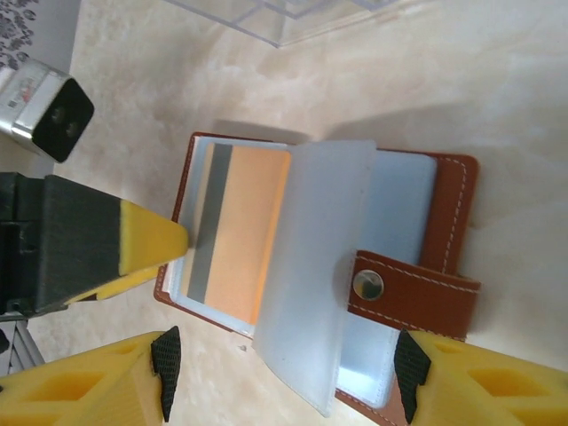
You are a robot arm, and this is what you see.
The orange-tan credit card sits 8.7 centimeters from the gripper's fingertips.
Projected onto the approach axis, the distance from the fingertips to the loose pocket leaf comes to 3.1 centimeters.
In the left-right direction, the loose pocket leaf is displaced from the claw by 1.1 centimeters right.
